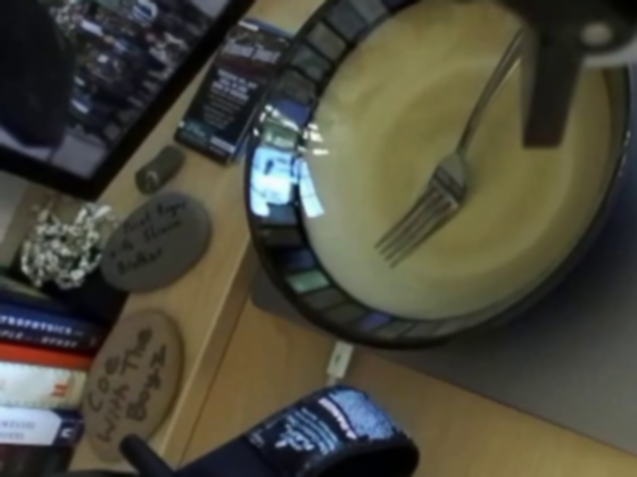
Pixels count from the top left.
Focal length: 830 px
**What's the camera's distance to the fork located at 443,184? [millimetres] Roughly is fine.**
414

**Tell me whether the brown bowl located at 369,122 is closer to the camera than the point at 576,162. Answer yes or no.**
No.

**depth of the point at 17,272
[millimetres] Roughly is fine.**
610

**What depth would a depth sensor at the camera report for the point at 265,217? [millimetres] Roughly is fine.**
433

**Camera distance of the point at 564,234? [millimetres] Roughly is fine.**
367

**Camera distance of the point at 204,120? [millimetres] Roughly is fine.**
556

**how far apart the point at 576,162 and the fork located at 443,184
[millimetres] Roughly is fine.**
69

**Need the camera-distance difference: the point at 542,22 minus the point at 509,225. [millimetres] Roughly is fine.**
-285

